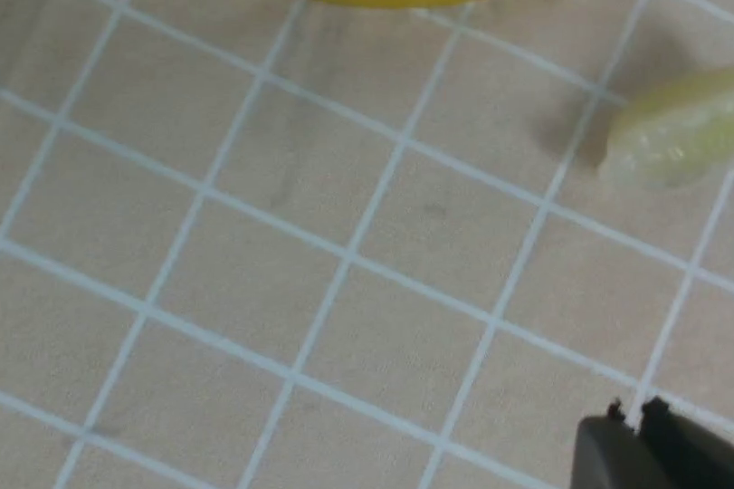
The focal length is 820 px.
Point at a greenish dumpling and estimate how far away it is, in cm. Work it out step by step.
Position in the image: (696, 129)
Opposite edges: (690, 75), (726, 166)
Apparent size = sqrt((726 - 690)^2 + (166 - 75)^2) = 98 px
True size ≈ 3.1 cm
Distance from the camera = focal length * true size / apparent size = 820 * 3.1 / 98 = 25.9 cm
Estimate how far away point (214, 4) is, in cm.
26.3
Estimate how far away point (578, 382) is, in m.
0.250
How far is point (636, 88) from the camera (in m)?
0.264
